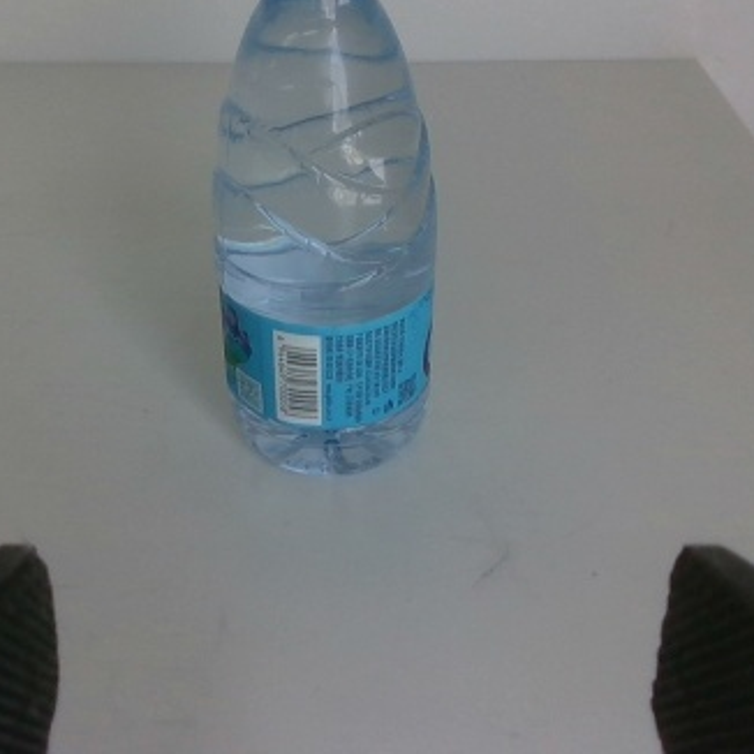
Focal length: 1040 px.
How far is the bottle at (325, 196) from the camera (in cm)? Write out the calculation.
Actual size ≈ 6.1 cm
Edges: (216, 200), (433, 193)
Size in the image = √((433 − 216)² + (200 − 193)²) = 217 px
Distance = focal length × actual size ÷ size in the image = 1040 × 6.1 ÷ 217 = 29.2 cm
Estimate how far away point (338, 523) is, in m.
0.313
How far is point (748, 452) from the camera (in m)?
0.337
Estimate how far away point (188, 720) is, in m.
0.258
